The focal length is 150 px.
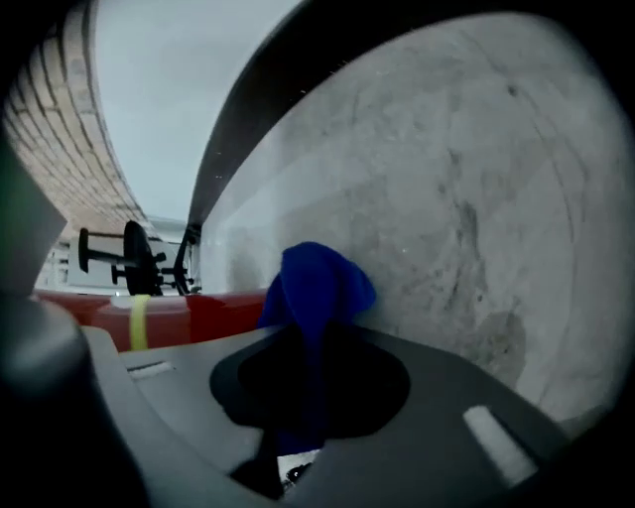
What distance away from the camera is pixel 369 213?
91mm

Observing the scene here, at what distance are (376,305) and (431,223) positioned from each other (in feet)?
0.215

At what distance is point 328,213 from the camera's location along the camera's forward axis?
0.116 m

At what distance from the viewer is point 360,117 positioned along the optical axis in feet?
0.302

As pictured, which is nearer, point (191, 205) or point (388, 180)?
point (388, 180)

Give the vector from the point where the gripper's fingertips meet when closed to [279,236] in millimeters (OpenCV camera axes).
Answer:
(-33, -67, 59)

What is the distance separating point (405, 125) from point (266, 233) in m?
0.177

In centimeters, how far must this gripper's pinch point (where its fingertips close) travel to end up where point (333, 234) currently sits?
6.8

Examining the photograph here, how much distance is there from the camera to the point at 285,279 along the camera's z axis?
101 millimetres

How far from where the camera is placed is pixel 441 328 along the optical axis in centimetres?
5.9

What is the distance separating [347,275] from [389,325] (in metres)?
0.044

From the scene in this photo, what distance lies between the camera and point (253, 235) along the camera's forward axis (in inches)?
8.48

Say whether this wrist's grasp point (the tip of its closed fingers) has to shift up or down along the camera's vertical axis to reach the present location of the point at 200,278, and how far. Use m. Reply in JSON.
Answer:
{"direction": "down", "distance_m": 0.105}

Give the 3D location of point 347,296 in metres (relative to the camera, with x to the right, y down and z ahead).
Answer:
(0.024, 0.034, 0.105)

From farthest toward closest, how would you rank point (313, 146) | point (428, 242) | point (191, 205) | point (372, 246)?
point (191, 205), point (313, 146), point (372, 246), point (428, 242)

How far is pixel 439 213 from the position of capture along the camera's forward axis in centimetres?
6.3

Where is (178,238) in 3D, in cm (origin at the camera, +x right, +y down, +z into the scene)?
(-117.6, -8.8, 102.6)

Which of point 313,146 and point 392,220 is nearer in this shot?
point 392,220

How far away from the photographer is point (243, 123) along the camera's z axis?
0.647ft

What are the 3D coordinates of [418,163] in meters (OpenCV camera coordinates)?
(0.059, -0.049, 0.068)

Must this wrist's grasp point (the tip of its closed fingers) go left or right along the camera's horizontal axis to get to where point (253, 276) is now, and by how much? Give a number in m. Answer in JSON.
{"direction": "left", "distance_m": 0.084}

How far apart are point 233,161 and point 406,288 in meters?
0.384

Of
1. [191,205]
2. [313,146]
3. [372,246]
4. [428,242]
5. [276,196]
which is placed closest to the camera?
[428,242]

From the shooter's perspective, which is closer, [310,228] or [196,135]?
[310,228]

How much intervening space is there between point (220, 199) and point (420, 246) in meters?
0.509

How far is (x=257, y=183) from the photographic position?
21.6 centimetres

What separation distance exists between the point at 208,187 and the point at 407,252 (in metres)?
0.516
